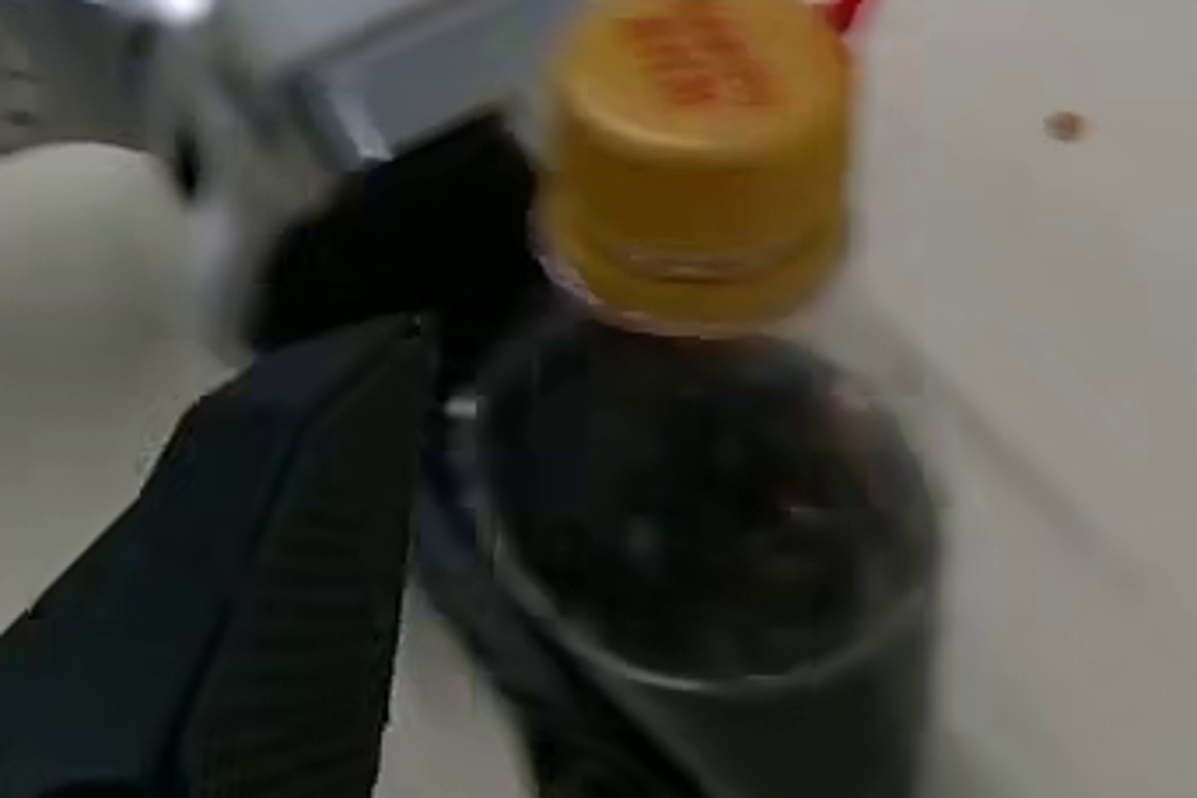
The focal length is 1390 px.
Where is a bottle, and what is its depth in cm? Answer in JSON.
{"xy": [687, 463], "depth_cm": 14.4}
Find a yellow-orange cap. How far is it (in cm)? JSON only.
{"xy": [694, 173], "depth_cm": 12.1}
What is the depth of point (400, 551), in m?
0.093
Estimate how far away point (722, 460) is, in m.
0.144
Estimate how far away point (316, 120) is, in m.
0.153
